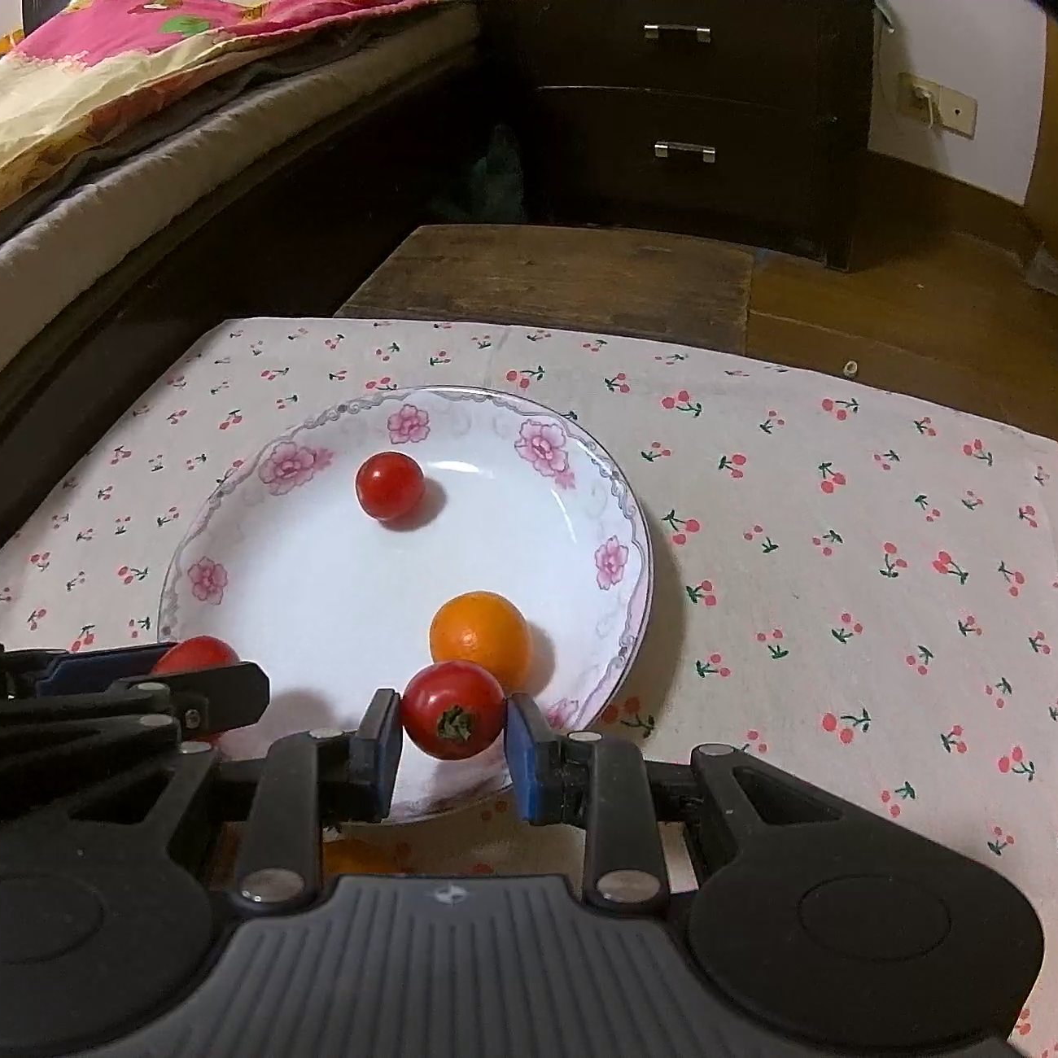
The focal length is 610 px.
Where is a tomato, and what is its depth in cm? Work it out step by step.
Location: (454, 710)
Endpoints: (448, 662), (457, 759)
Apparent span = sqrt((457 - 448)^2 + (759 - 662)^2) = 97 px
Physical span: about 2.3 cm
Depth = focal length * physical span / apparent span = 610 * 2.3 / 97 = 14.5 cm
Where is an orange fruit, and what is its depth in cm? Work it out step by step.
Location: (477, 626)
Endpoints: (435, 614), (531, 655)
Apparent span = sqrt((531 - 435)^2 + (655 - 614)^2) = 104 px
Physical span: about 3.4 cm
Depth = focal length * physical span / apparent span = 610 * 3.4 / 104 = 19.9 cm
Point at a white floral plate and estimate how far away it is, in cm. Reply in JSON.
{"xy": [328, 596], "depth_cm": 24.2}
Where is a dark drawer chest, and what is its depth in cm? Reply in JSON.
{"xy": [721, 119], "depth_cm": 62.2}
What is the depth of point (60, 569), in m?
0.29
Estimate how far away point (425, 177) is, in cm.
64.0
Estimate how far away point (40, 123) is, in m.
0.29
